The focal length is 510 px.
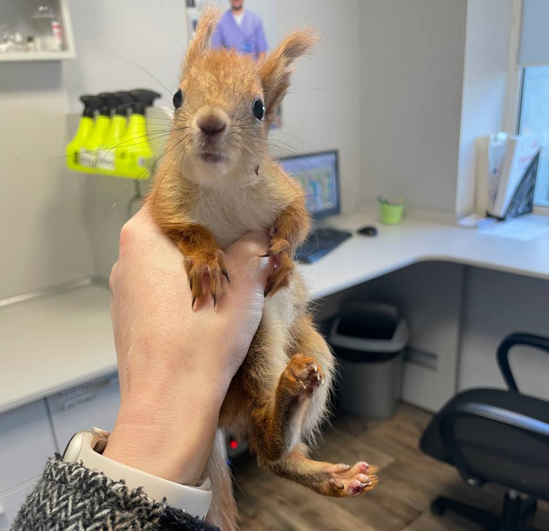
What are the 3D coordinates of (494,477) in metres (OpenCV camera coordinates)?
(0.66, 0.64, 1.54)

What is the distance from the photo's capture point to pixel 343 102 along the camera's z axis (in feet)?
9.30

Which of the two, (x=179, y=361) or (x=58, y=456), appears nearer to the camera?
(x=58, y=456)

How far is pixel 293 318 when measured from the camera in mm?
1048

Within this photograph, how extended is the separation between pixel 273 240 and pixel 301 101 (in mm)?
1908

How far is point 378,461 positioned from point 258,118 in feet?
6.37

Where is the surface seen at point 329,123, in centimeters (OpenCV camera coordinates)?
(30, -77, 279)

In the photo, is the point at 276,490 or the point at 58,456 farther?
the point at 276,490

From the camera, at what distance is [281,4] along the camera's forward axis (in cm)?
244

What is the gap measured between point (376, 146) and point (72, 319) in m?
1.95

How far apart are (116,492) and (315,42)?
81 centimetres

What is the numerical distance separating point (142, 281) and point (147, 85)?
58.7 inches

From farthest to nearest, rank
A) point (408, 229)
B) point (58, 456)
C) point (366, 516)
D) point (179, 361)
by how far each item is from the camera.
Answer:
point (408, 229), point (366, 516), point (179, 361), point (58, 456)

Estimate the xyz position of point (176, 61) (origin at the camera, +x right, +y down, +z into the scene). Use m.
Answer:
(-0.41, -0.86, 2.15)

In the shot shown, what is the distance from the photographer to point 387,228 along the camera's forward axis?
104 inches

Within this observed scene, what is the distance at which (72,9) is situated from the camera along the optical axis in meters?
1.81

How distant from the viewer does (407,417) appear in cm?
275

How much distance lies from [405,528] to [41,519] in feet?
5.98

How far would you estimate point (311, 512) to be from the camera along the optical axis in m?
2.09

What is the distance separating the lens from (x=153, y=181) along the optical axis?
3.46 ft

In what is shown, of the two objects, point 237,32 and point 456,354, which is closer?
point 237,32

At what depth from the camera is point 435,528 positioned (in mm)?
2006

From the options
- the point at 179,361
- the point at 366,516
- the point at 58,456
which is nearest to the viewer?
the point at 58,456
